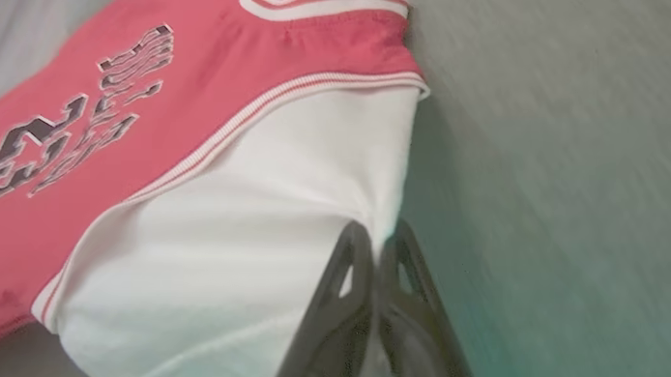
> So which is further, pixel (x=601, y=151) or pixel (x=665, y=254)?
Pixel (x=601, y=151)
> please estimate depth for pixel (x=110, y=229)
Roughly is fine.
159 mm
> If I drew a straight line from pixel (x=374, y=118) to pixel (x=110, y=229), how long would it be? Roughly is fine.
93 mm
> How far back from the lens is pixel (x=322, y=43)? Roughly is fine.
214 mm
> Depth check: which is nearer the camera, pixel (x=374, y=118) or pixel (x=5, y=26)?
Pixel (x=374, y=118)
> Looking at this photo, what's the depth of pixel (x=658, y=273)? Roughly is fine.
133 mm
